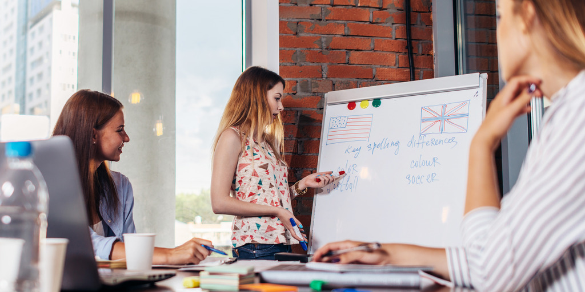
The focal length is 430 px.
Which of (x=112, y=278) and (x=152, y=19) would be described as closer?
(x=112, y=278)

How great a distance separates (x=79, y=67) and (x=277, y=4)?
1.21 meters

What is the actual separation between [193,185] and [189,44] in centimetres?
88

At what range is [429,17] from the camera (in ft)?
8.70

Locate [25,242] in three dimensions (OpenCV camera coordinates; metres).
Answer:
(-0.40, 0.14, 0.65)

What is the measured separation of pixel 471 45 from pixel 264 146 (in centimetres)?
129

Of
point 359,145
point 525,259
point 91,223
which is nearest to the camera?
point 525,259

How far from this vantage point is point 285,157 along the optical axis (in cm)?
249

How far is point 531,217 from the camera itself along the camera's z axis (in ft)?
1.95

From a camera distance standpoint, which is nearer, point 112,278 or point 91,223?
point 112,278

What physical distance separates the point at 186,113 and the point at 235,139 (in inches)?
30.7

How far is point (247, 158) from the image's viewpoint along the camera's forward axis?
2.04m

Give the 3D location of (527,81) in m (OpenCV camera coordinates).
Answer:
(0.39, -0.11, 0.73)

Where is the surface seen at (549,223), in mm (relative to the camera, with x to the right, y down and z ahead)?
(351, 106, 589)

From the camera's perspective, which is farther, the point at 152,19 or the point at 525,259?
the point at 152,19

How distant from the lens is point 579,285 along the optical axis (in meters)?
0.65

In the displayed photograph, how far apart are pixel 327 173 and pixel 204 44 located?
123cm

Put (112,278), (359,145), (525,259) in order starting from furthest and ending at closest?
1. (359,145)
2. (112,278)
3. (525,259)

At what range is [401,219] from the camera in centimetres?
188

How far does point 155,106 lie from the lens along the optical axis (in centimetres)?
262

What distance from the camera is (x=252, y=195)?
6.59 feet

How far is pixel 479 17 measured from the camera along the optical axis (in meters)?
2.29

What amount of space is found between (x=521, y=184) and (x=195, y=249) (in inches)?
32.0
